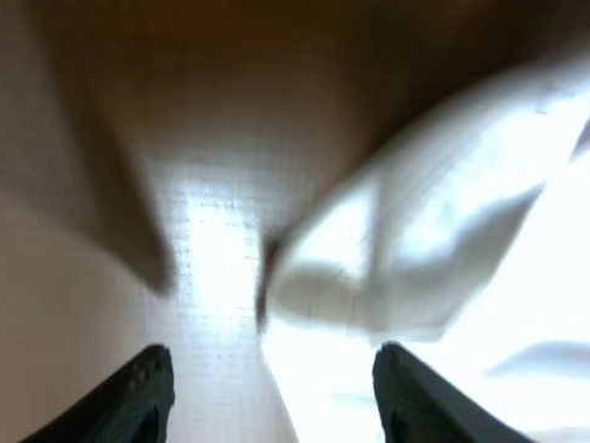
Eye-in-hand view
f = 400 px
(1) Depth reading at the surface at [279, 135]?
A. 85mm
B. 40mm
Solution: A
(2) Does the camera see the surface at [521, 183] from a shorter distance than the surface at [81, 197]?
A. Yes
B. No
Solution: B
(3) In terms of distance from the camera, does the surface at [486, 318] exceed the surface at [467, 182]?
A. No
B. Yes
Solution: B
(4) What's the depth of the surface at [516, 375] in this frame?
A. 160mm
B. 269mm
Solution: A
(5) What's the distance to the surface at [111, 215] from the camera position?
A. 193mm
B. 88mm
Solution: B
